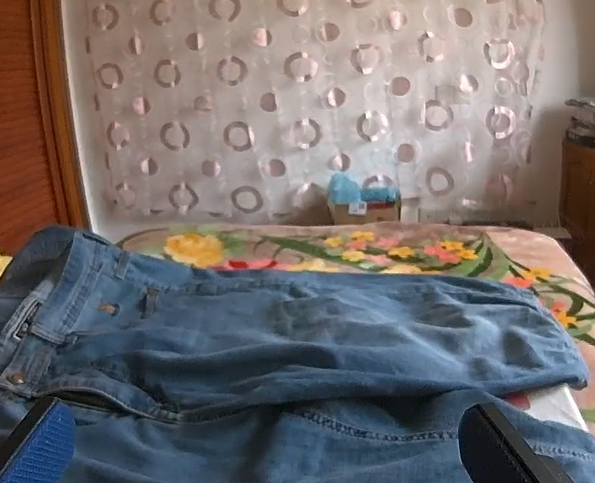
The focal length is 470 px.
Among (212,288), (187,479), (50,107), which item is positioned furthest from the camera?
(50,107)

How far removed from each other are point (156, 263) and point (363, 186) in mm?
1716

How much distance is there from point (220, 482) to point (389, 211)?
1824 mm

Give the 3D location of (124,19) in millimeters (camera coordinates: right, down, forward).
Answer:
(-839, -1122, 2027)

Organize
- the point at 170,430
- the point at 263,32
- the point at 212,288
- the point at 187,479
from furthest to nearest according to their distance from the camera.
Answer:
1. the point at 263,32
2. the point at 212,288
3. the point at 170,430
4. the point at 187,479

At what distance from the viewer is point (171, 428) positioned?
32.0 centimetres

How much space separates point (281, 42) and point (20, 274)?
1782mm

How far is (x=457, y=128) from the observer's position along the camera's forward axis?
2.036 m

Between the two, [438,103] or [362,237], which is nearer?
[362,237]

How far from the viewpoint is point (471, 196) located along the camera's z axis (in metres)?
2.117

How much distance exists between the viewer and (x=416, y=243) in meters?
1.431

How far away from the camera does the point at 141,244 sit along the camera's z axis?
4.865 ft

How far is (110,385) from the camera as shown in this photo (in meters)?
0.344

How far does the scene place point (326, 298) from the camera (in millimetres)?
472

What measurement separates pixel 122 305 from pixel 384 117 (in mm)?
1810

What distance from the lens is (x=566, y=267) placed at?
118.6 cm

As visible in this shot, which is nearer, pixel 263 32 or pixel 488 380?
pixel 488 380

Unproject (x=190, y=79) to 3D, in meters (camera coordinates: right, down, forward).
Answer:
(-0.500, -0.782, 2.109)

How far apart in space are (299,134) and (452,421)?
197.3 centimetres

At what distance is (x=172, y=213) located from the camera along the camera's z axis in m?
2.348

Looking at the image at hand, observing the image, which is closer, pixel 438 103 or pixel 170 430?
pixel 170 430

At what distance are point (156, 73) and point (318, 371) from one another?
2115mm

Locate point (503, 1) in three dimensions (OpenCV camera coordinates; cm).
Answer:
(96.3, -111.6, 180.7)
